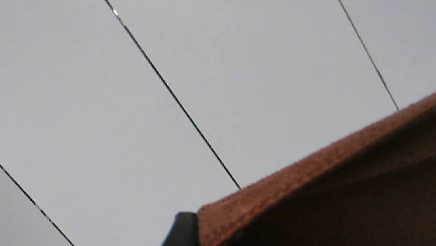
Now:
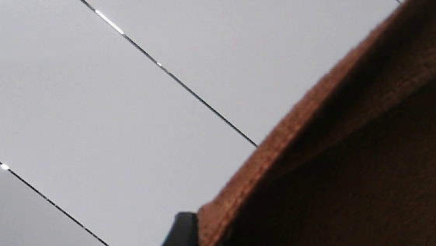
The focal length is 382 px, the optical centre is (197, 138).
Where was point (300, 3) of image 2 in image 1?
[271, 0]
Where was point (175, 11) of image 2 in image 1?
out of view
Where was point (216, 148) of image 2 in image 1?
[158, 116]
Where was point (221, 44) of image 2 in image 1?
[188, 17]
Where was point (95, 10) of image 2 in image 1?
out of view
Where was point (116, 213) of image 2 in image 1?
[40, 156]
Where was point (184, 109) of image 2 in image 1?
[136, 70]
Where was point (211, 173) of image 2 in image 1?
[146, 139]
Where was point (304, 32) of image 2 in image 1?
[267, 29]
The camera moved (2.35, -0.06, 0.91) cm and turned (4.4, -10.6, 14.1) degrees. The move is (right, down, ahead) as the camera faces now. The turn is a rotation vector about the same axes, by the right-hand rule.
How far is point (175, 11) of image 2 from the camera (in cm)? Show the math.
Same point in image 1: out of view, so can't triangulate
Estimated depth ≈ 70.0 cm
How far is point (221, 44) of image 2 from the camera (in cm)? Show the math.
Same point in image 1: (188, 17)
Lens distortion: small
Without the rotation = (188, 17) rotated by (-4.4, 10.6, -14.1) degrees = (233, 45)
Parallax in x = 233 - 221 = 12 px
Pixels from centre = 233 - 197 = 36 px
Depth = (focal length * move right - pixels from centre * move ahead) / parallax = (382 * 2.35 - 36 * 0.91) / 12 = (897.7 - 32.76) / 12 = 864.94 / 12 = 72.1 cm
